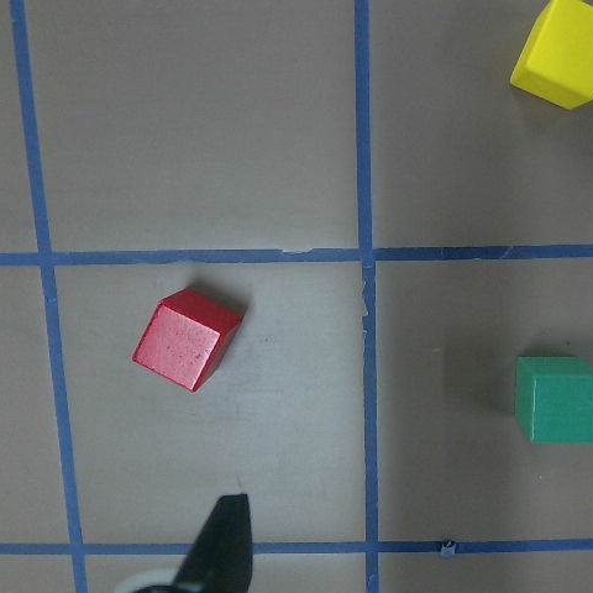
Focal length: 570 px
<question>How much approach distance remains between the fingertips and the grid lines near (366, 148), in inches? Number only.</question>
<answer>10.6</answer>
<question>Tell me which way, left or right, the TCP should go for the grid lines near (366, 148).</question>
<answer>left</answer>
